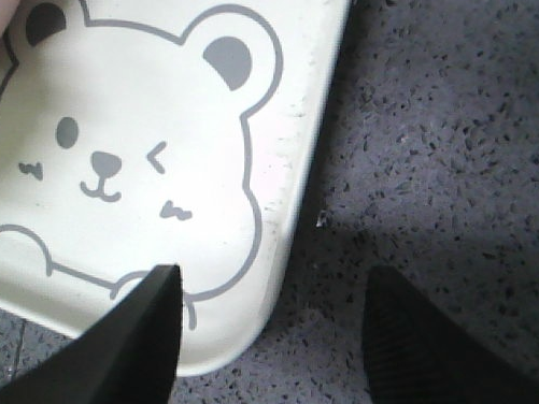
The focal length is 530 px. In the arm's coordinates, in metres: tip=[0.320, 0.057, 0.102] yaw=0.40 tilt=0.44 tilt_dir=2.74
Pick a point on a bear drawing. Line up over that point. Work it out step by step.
Bear drawing: at (116, 146)
Going straight down, the gripper lands at: (314, 266)
Error right in the picture ≈ -0.067 m
Error up in the picture ≈ 0.035 m
Picture right, in the arm's axes = (cos(yaw), sin(yaw)) = (cos(0.40), sin(0.40)) = (0.921, 0.389)
Picture up, in the arm's axes = (-sin(yaw), cos(yaw)) = (-0.389, 0.921)
Move = error right · picture right + error up · picture up = -0.067 · (0.921, 0.389) + 0.035 · (-0.389, 0.921) = (-0.075, 0.006) m
Target = tip + move = (0.320, 0.057) + (-0.075, 0.006) = (0.245, 0.063) m
Distance to move = √((-0.075)² + 0.006²) = 0.075 m
Lined up already (within 0.02 m)? 0.075 ≥ 0.02, so no
